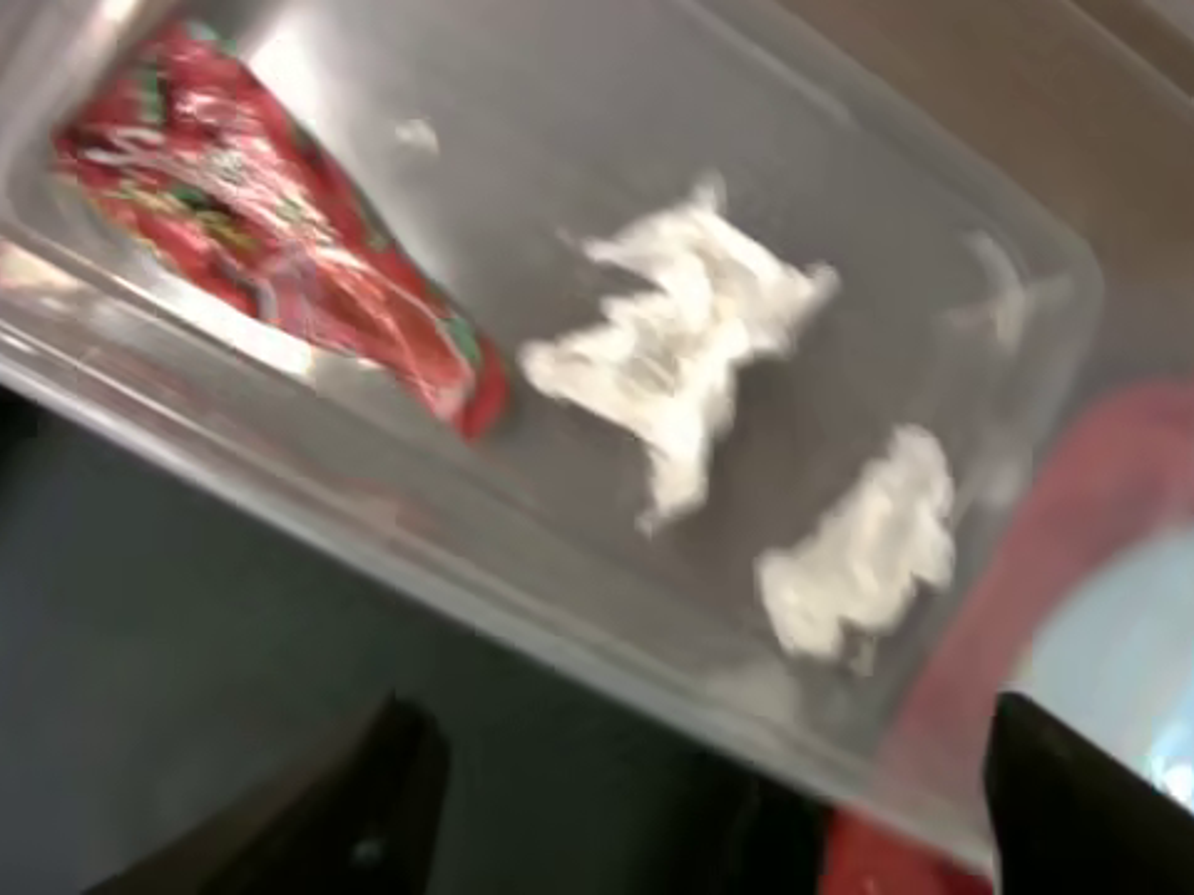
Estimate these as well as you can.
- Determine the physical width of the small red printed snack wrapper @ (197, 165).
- 4.6 centimeters
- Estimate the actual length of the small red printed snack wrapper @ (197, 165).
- 13.5 centimeters
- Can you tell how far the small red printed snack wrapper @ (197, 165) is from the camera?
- 22.1 centimeters
